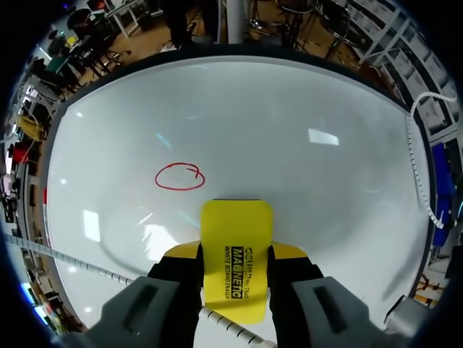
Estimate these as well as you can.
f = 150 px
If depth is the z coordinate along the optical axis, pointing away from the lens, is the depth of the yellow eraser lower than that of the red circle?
yes
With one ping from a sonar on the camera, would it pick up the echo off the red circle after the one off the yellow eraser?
yes
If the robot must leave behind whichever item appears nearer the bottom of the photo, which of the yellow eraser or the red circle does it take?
the red circle
